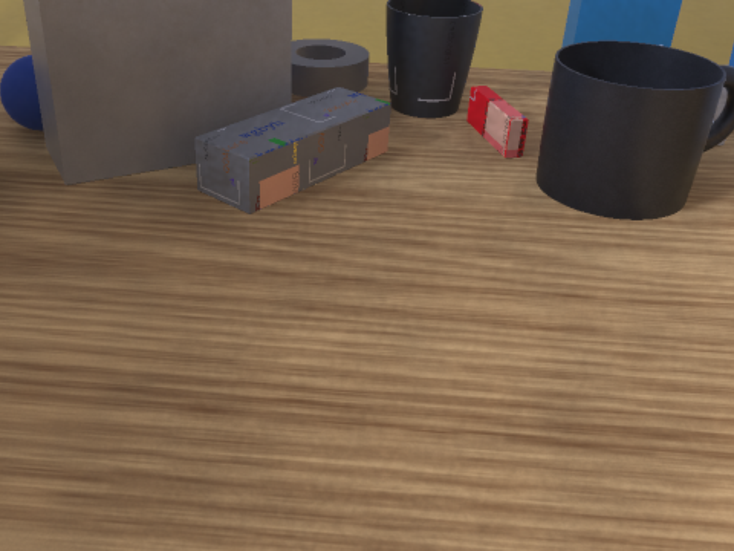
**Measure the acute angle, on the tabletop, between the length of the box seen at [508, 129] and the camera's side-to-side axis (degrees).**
74°.

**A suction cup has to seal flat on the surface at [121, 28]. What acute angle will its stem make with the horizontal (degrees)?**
0°.

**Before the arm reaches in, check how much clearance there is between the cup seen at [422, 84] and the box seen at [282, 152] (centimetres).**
4.8 centimeters.

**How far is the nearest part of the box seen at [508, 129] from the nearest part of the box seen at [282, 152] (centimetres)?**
5.9 centimeters.

